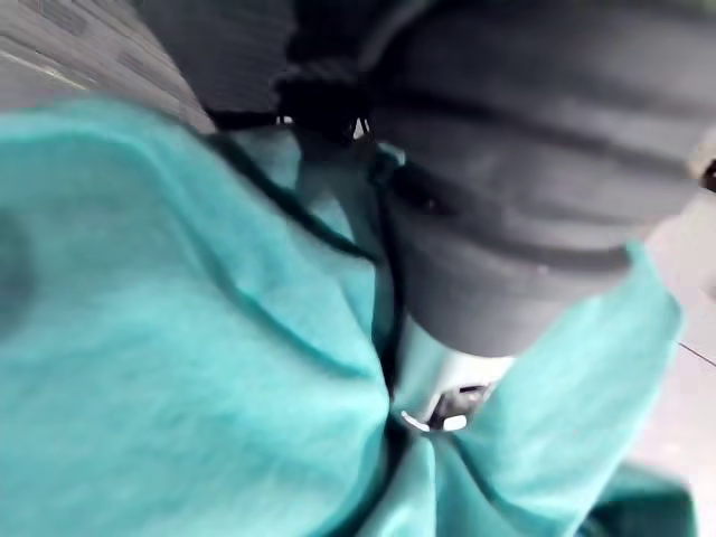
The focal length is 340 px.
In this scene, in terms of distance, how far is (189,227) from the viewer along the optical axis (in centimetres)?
6.8

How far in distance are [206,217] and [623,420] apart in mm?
121

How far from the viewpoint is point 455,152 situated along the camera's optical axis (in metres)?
0.056

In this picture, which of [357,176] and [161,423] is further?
[357,176]

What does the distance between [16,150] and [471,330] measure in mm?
93

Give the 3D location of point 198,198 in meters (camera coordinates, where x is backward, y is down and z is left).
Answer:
(-0.069, -0.017, 0.034)

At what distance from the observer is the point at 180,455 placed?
0.193 ft

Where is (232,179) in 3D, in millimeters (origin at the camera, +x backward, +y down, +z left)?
(-70, -21, 28)

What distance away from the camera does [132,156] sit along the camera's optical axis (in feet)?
0.218

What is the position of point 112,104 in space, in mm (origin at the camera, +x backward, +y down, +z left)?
(-66, -34, 50)

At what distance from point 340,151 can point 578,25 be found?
5.2 cm

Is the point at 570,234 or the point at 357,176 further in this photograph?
the point at 357,176

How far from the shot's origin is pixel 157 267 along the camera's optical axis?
0.063m

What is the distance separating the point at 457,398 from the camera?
8.2 cm

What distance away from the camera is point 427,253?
6.4cm

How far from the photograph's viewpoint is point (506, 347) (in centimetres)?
7.3

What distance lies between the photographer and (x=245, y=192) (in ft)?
0.230

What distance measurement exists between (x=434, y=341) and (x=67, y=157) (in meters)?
0.081

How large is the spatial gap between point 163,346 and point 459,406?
0.067 m
